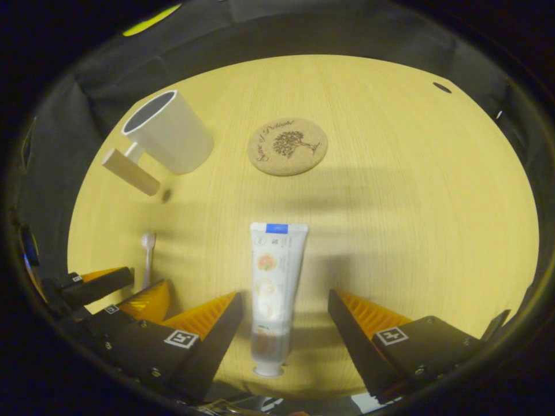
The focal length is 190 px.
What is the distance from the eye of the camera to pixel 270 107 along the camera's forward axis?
240mm

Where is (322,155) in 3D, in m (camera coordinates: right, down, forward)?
(0.047, -0.064, 0.191)

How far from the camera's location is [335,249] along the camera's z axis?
15.6 centimetres

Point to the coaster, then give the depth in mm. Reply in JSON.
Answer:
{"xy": [287, 145], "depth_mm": 202}

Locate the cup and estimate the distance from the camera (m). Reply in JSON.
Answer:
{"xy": [170, 134], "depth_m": 0.155}

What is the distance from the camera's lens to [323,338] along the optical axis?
0.13m

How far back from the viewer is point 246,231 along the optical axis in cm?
17.7

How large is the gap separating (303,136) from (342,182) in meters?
0.08

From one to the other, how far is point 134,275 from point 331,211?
0.855ft

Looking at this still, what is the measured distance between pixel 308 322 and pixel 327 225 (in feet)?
0.33

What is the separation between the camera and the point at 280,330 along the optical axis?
121mm

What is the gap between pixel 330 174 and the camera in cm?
18.3

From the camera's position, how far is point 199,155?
0.21 meters

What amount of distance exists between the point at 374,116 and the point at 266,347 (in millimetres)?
315

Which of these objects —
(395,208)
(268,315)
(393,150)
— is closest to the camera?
(268,315)

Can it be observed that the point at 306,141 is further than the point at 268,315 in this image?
Yes

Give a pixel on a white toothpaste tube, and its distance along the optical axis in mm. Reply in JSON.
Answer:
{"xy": [273, 289], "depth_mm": 134}

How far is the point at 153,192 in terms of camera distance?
182 mm

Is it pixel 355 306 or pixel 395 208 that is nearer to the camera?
pixel 355 306

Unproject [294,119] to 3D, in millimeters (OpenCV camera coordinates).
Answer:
(21, -129, 219)
